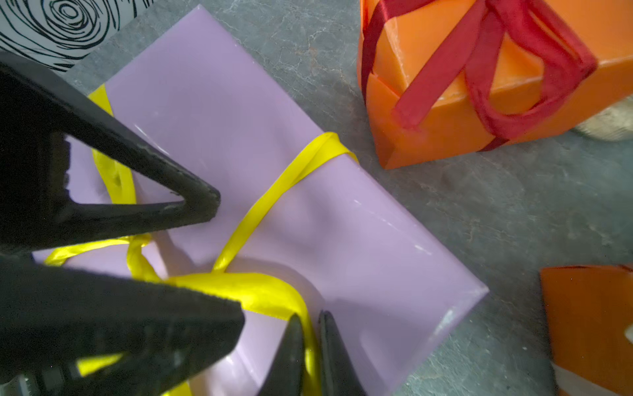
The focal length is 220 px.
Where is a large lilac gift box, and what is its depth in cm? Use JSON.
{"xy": [337, 240], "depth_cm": 10.4}
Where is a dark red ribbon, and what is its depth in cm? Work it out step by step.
Location: (469, 48)
Endpoints: (446, 38), (537, 123)
Span in the image = sqrt((537 - 446)**2 + (123 - 38)**2) = 125 px
Actual span ~ 6.9 cm
Distance from the camera = focal length * actual span / span in the image = 220 * 6.9 / 125 = 12.1 cm
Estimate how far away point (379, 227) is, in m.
0.103
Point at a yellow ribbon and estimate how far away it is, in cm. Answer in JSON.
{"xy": [267, 296], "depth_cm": 9.7}
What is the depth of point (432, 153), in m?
0.214
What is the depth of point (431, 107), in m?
0.137
